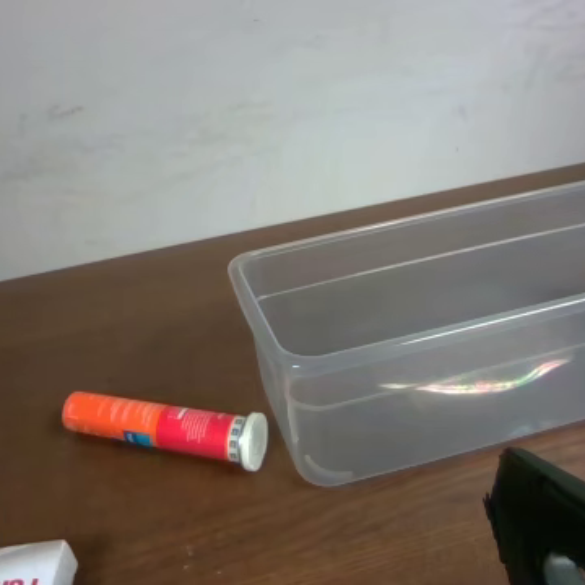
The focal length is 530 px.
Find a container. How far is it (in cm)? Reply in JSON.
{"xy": [465, 325], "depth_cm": 26.5}
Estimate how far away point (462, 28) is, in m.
0.595
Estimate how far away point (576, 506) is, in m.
0.073
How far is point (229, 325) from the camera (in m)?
0.469
